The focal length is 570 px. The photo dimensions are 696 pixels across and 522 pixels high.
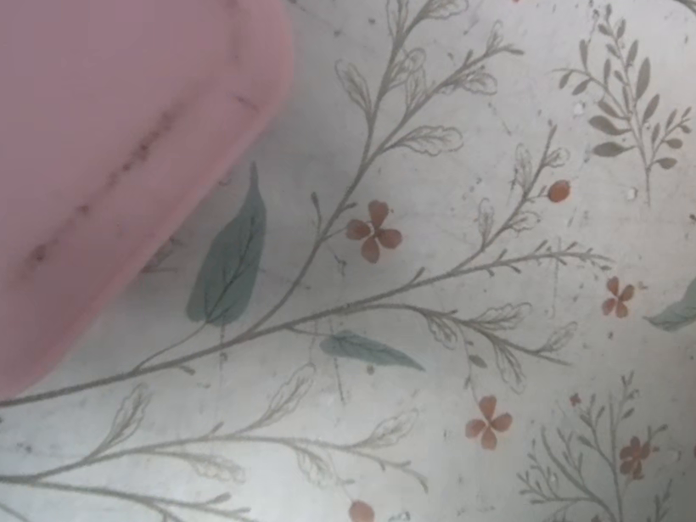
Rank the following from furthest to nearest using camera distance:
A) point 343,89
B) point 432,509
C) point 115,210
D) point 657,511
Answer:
point 657,511 > point 432,509 > point 343,89 > point 115,210

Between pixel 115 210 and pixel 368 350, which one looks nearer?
pixel 115 210

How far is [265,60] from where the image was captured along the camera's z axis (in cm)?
10.2

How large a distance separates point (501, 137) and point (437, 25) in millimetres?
33

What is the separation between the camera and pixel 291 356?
0.14 meters

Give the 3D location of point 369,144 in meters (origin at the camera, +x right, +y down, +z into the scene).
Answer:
(0.006, -0.027, 0.141)

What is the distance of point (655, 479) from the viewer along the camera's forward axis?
0.615ft

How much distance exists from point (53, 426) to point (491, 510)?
0.12 metres

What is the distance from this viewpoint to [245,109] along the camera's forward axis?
10.2 cm

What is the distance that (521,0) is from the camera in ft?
0.49

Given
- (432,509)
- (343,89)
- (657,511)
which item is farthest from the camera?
(657,511)

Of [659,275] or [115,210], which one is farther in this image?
[659,275]

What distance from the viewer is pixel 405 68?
0.14 metres

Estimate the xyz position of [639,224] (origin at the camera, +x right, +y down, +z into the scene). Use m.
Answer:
(0.090, -0.011, 0.173)

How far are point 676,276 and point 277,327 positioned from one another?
0.13 m

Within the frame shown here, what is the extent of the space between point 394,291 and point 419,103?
0.149 ft

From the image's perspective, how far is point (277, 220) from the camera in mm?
135

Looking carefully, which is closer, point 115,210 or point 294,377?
point 115,210

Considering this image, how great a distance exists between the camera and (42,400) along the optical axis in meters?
0.12

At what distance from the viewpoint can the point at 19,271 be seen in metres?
0.09

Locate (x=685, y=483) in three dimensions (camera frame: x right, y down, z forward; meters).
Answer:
(0.113, 0.069, 0.192)

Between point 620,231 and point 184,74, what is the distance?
13.5 cm

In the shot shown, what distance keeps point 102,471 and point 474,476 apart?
0.317ft
